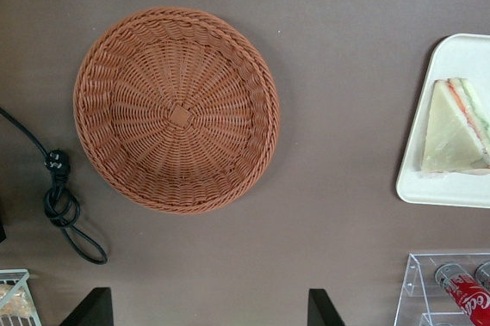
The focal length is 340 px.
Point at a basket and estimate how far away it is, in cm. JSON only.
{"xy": [176, 104], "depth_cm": 49.9}
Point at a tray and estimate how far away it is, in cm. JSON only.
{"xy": [479, 58], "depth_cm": 48.5}
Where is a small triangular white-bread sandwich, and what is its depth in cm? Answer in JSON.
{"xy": [462, 144], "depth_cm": 46.6}
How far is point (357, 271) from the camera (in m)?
0.637
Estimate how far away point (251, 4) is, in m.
0.464
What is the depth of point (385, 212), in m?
0.588
